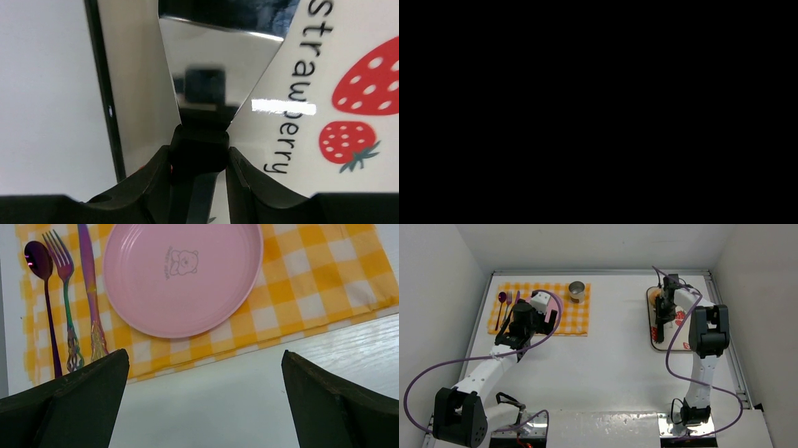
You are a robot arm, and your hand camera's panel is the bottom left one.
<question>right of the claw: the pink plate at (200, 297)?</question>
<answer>No.</answer>
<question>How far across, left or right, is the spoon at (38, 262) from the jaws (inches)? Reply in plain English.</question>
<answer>The sideways correction needed to align the end effector with the spoon at (38, 262) is 9.7 inches left.</answer>
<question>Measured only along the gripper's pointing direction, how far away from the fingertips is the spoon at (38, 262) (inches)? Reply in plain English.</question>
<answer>The fingertips would draw even with the spoon at (38, 262) after a forward move of 9.1 inches.</answer>
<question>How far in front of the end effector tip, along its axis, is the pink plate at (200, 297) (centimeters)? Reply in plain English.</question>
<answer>Along the gripper's pointing direction, the pink plate at (200, 297) lies ahead of the fingertips by 15.0 centimeters.</answer>
